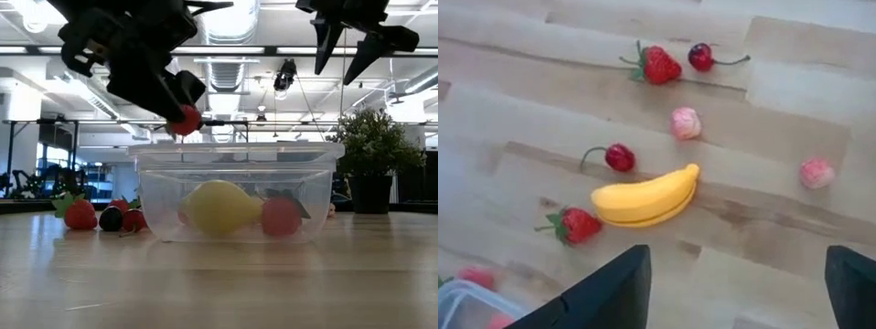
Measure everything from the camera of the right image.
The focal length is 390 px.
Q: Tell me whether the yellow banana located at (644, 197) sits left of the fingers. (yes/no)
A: yes
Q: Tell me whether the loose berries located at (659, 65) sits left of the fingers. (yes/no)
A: yes
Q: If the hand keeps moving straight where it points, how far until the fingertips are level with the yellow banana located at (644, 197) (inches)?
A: 8.0 in
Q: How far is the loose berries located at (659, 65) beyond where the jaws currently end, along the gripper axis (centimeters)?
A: 26.9 cm
